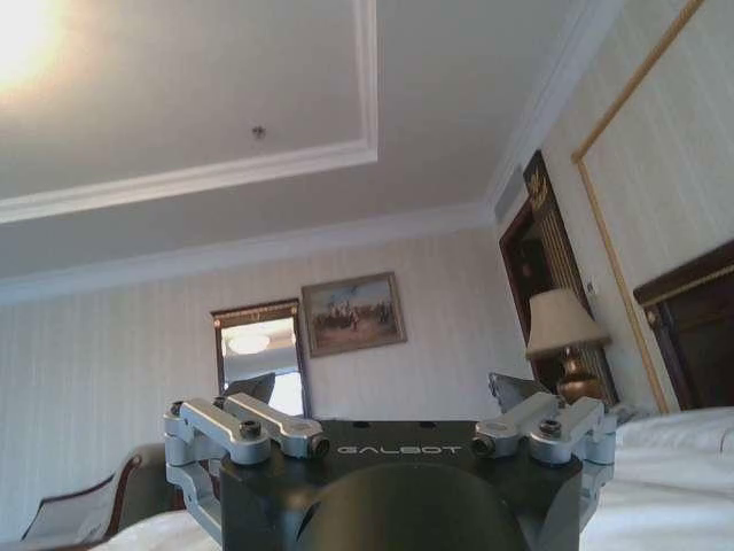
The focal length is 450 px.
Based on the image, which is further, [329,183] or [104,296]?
[104,296]

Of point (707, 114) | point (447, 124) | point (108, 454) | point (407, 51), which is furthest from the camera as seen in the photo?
point (108, 454)

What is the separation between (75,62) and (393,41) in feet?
4.84

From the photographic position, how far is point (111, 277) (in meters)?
3.86

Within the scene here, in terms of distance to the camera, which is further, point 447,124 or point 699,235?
point 447,124

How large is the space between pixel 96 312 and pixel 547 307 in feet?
11.53

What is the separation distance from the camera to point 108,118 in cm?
241.6

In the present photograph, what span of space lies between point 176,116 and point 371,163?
123.5 centimetres

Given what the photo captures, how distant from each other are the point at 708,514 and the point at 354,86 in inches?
97.29

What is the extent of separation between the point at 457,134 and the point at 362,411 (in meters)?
2.13

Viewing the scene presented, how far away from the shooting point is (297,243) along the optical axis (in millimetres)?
3890

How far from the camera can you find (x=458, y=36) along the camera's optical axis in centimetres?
213.5

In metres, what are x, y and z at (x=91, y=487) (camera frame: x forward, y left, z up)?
(3.363, 2.046, -1.581)

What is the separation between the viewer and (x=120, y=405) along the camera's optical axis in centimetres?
353.9

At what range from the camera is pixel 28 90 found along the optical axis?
214.8 centimetres

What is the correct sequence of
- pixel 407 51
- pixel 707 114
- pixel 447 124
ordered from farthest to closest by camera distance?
1. pixel 447 124
2. pixel 407 51
3. pixel 707 114

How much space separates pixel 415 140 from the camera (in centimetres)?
290.0

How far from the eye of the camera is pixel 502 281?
147.27 inches

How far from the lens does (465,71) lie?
2.38 m

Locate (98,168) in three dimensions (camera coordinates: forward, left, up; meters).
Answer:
(2.799, 1.656, 0.690)

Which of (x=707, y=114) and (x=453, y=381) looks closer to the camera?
(x=707, y=114)

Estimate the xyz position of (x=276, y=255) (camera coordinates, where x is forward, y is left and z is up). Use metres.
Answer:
(3.866, 0.729, 0.196)

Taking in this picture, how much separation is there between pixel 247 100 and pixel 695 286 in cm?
226.4
